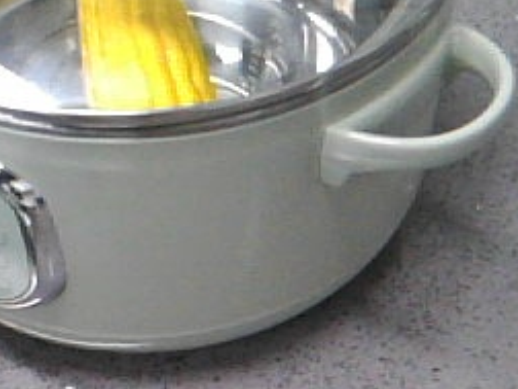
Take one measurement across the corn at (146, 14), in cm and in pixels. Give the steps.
Physical span ≈ 4.5 cm
Edges: (79, 21), (185, 11)
Apparent span = √((185 - 79)² + (21 - 11)²) = 106 px
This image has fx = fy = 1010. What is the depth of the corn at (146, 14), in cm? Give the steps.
Distance from the camera = focal length · physical span / apparent span = 1010 · 4.5 / 106 = 42.9 cm
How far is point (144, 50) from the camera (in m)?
0.40
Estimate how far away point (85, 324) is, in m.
0.38
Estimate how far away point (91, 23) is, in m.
0.42
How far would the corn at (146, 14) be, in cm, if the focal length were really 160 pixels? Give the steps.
Distance from the camera = focal length · physical span / apparent span = 160 · 4.5 / 106 = 6.8 cm
